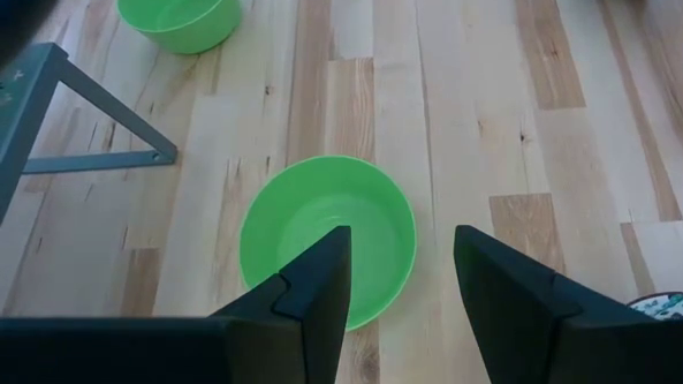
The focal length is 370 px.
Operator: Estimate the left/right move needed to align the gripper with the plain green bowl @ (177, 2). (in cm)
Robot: 22.7 cm to the left
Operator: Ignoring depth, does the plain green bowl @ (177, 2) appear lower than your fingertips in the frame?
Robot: no
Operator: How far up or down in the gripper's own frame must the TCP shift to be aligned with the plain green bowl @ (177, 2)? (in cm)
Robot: 10.0 cm up
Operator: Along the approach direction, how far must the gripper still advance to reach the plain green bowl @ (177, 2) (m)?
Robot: approx. 0.357 m
